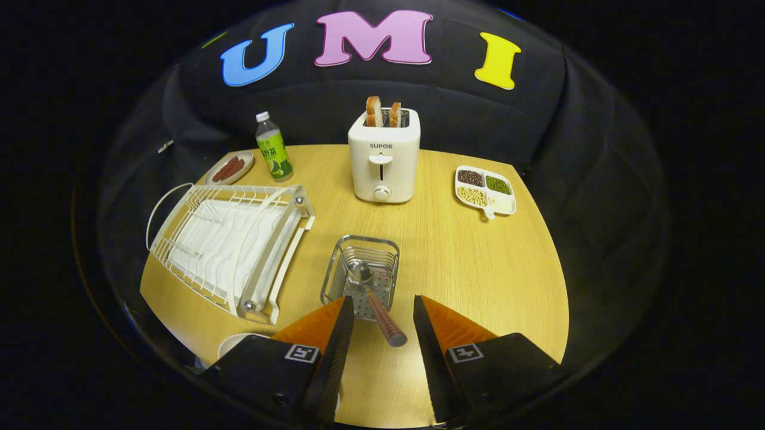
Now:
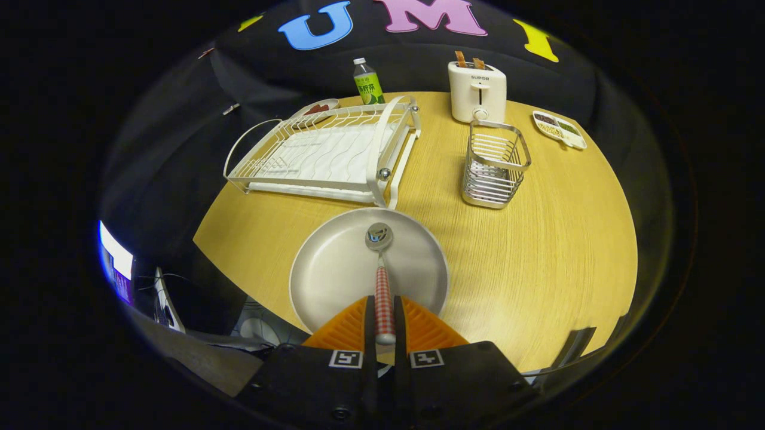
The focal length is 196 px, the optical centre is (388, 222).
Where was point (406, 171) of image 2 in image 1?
[290, 273]
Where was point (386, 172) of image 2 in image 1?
[250, 305]
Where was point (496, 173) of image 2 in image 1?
[379, 281]
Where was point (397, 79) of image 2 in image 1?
[316, 127]
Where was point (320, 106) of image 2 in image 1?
[237, 159]
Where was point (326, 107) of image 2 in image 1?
[239, 165]
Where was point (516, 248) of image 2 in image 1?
[391, 361]
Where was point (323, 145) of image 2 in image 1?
[224, 225]
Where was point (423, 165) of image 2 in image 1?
[306, 266]
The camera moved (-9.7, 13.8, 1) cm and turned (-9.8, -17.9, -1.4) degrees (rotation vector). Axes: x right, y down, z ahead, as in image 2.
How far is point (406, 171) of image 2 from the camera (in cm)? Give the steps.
Match in image 1: (290, 273)
Lens distortion: too large to triangulate
Estimated depth: about 32.0 cm
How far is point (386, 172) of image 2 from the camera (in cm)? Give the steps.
Match in image 1: (250, 305)
Lens distortion: too large to triangulate
Estimated depth: about 21.0 cm
